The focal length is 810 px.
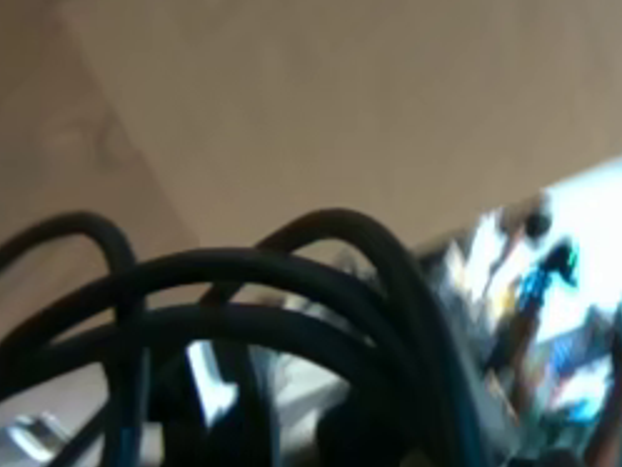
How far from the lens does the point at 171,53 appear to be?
0.873 meters

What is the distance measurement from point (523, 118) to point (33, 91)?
48.5 centimetres

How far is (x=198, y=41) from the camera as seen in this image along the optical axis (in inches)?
34.05

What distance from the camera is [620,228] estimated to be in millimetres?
3547

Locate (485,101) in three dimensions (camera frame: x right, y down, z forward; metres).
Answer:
(0.191, -0.146, 0.872)

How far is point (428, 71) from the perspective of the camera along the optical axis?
86.2 cm

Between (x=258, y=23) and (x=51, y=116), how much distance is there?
0.217 metres

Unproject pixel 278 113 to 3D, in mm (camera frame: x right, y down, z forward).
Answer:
(-32, -129, 894)

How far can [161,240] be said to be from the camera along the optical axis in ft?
2.929

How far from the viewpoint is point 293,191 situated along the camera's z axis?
0.936m

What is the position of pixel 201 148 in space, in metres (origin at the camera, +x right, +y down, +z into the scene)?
(-0.114, -0.093, 0.919)

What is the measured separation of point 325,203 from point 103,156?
0.240m

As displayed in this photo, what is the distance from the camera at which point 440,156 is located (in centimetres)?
90.6

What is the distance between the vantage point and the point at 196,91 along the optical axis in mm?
889

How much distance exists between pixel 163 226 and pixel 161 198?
0.036 meters

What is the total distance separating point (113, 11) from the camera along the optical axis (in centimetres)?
85.8
